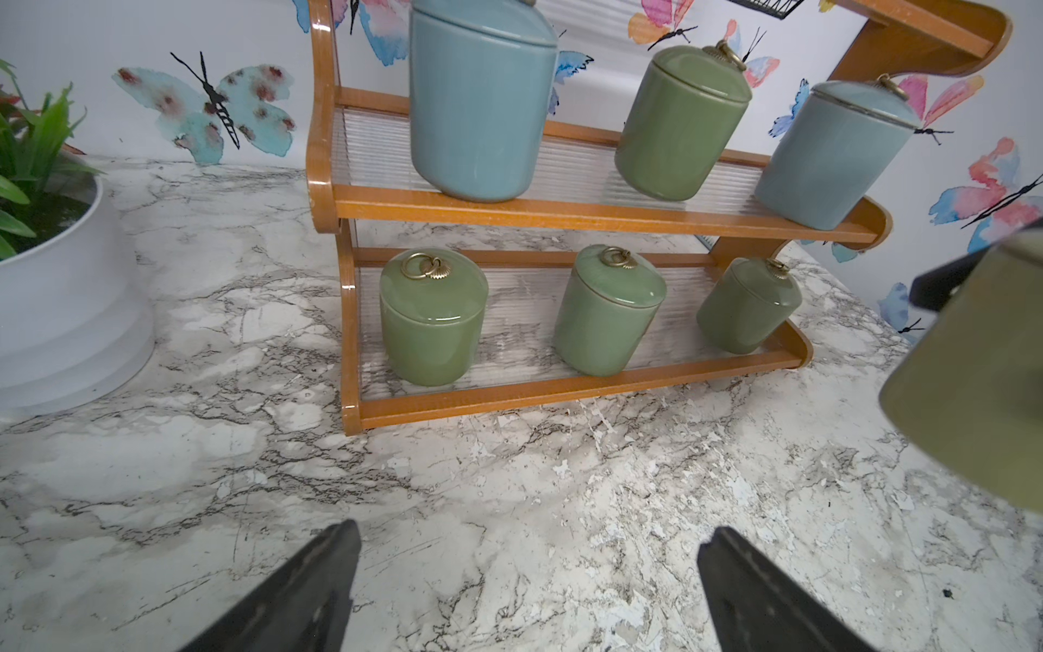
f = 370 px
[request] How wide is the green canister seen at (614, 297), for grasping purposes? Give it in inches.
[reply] Roughly 2.9 in.
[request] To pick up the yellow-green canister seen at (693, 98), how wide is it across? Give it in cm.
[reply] Roughly 7.1 cm.
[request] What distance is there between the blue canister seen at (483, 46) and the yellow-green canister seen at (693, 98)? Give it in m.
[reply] Roughly 0.151 m.
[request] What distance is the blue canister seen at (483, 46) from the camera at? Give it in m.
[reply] Roughly 0.160 m.
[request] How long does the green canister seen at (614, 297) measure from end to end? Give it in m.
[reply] Roughly 0.105 m.
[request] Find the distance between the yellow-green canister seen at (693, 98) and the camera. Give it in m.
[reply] Roughly 0.238 m.
